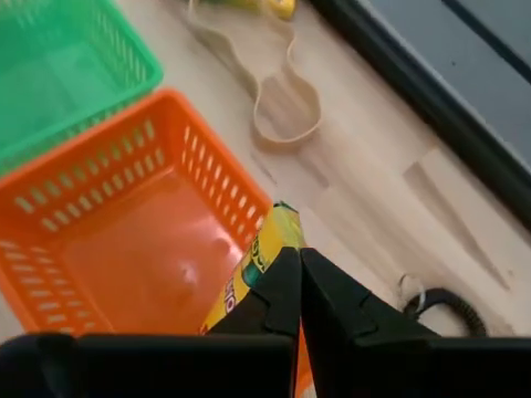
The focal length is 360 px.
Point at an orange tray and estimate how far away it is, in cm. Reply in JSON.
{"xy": [111, 231], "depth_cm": 21.1}
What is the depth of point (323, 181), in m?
0.246
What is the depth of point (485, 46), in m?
1.560
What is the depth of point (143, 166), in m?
0.211
